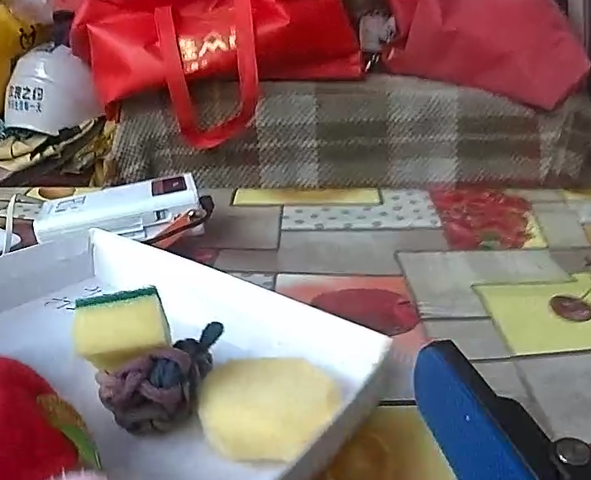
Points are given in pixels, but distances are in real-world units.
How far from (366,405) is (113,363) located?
0.401 feet

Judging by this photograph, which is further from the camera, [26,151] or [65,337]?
[26,151]

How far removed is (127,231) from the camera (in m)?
0.410

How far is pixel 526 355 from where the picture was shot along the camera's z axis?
0.301 meters

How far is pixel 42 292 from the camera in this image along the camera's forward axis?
1.105ft

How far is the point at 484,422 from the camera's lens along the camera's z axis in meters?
0.085

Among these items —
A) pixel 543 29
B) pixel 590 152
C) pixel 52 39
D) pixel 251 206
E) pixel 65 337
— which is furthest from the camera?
pixel 52 39

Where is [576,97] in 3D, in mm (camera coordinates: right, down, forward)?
(406, -186, 622)

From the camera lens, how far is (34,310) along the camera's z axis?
0.318 meters

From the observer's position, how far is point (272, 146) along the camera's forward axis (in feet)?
2.278

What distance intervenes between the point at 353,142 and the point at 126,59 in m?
0.332

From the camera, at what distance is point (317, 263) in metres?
0.431

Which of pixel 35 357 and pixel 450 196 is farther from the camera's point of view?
pixel 450 196

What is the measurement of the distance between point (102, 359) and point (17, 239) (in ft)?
0.854

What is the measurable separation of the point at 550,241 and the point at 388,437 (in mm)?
313

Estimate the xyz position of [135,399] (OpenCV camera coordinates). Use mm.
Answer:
(-69, 73, 215)

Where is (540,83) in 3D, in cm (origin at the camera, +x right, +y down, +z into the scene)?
(33.8, -19.8, 60.6)

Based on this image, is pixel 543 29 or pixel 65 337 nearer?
pixel 65 337

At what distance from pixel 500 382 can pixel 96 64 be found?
65.0 centimetres

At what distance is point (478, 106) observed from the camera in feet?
2.123

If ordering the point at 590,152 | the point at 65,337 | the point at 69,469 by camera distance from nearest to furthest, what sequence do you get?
the point at 69,469 → the point at 65,337 → the point at 590,152

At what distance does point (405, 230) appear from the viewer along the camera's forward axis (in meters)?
0.480

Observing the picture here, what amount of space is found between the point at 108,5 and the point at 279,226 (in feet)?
1.435
